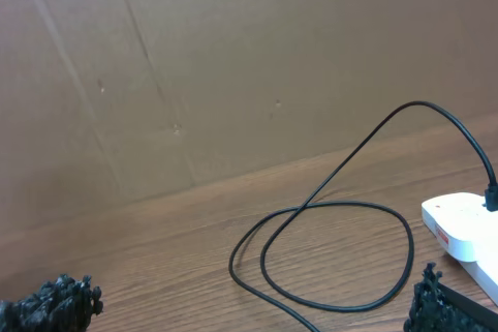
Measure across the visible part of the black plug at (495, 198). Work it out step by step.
Actual size ≈ 2.4 cm
Opposite edges: (495, 184), (495, 210)
Size in pixels = 210 − 184 = 26 px
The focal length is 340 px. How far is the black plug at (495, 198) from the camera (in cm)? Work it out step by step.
Distance = focal length × actual size / size in pixels = 340 × 2.4 / 26 = 31.4 cm
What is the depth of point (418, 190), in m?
0.435
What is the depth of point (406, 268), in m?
0.323
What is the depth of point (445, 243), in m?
0.302
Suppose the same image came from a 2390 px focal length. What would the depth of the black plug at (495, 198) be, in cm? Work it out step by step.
Distance = focal length × actual size / size in pixels = 2390 × 2.4 / 26 = 220.6 cm
